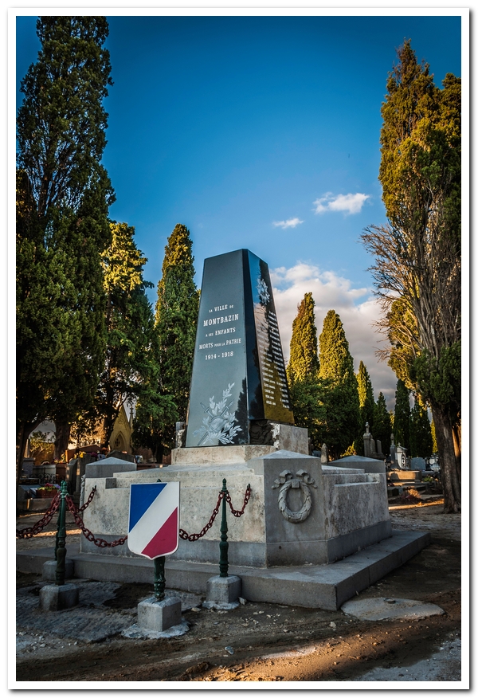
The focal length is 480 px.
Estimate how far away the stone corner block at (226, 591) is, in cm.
437.5
